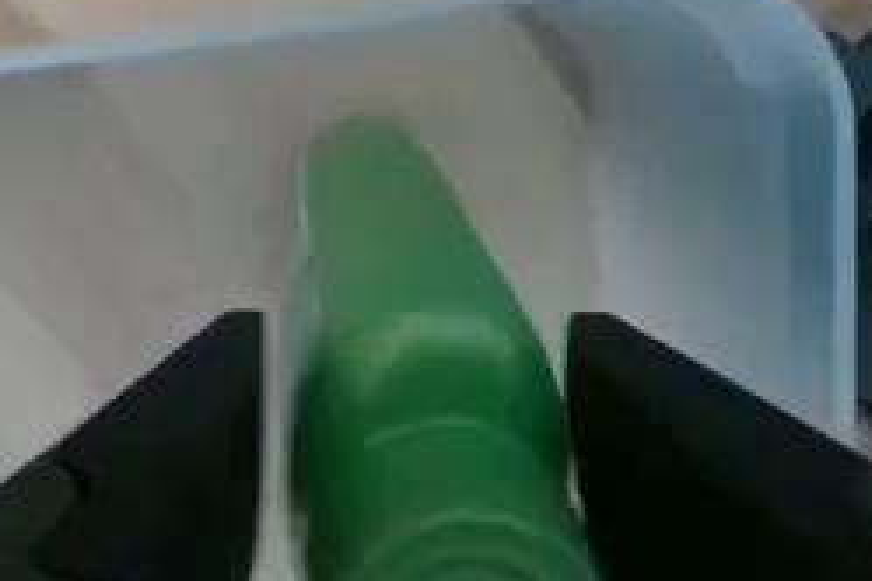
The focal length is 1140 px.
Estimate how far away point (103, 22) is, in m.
0.167
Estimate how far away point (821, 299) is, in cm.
11.3
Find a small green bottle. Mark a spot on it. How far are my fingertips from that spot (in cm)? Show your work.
Where the fingertips would meet: at (424, 357), depth: about 10.9 cm
Small green bottle: at (453, 565), depth: about 8.0 cm
Forward = object depth - fingertip depth = 8.0 - 10.9 = -2.9 cm
Right of the fingertips: about -0.1 cm
Down from the fingertips: about 1.0 cm
Total distance = sqrt(forward^2 + right^2 + down^2) = sqrt((-2.9)^2 + (-0.1)^2 + 1.0^2) = 3.1 cm
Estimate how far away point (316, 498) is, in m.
0.092
